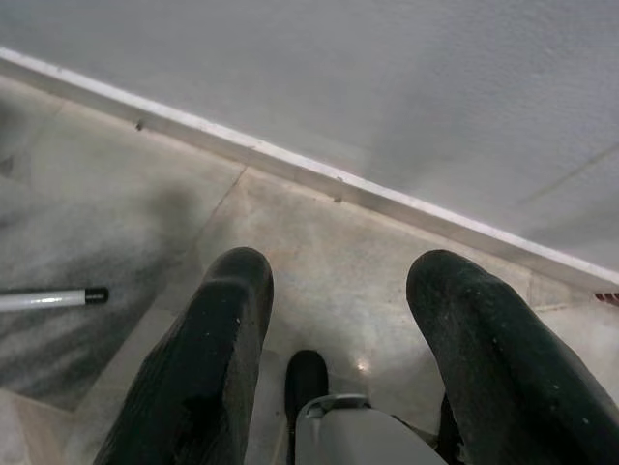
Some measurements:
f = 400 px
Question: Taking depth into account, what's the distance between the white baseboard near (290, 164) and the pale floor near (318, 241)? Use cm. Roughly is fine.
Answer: 16 centimetres

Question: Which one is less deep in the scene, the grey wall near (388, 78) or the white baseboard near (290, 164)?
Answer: The grey wall

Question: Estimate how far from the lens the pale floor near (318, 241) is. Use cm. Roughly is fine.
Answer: 71 centimetres

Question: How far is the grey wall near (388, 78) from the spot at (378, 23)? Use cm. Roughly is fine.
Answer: 6 centimetres

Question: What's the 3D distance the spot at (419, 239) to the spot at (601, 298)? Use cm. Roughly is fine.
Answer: 36 centimetres

